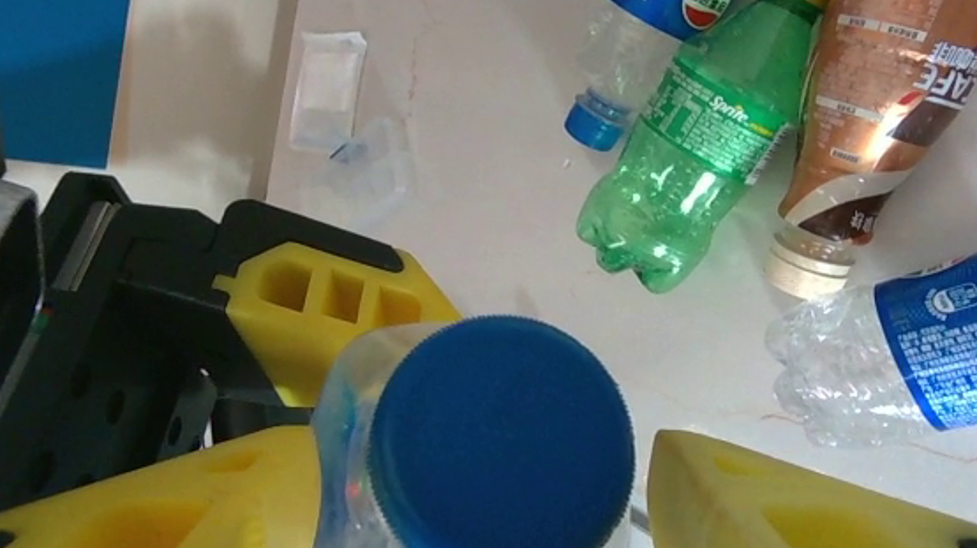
1. Suppose you trimmed away the left half of the picture. Would most of the small bottle at (910, 356) remain?
Yes
2. With a barrier placed midway between the green bottle at (722, 108) and the small bottle at (910, 356), which side of it in the image, left or right, would the arm reach to grab the green bottle at (722, 108)?
Left
3. Calling sorted(objects, key=lambda o: o.y) on pixel coordinates with y pointing down, which is last, the white cap at (808, 277) or the green bottle at (722, 108)?
The white cap
